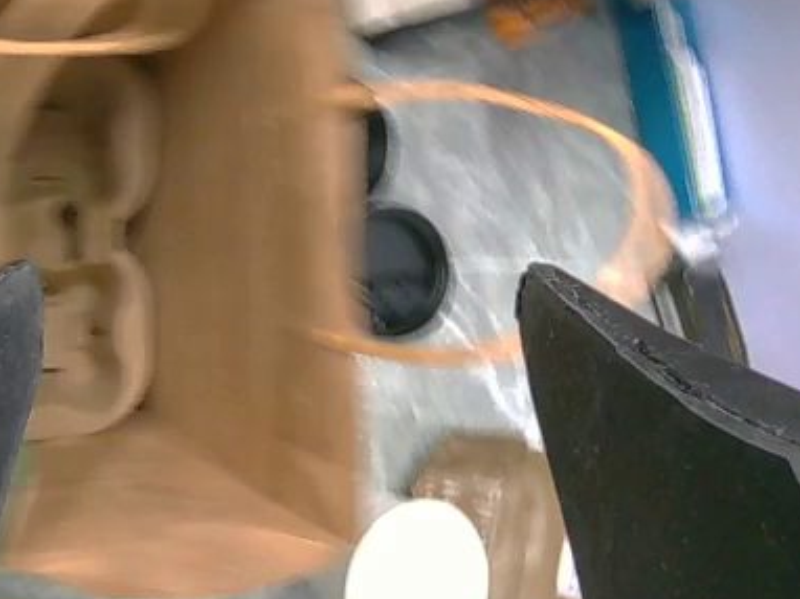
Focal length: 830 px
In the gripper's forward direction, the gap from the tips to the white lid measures 3.8 cm.
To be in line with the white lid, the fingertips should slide 6.2 cm to the right.
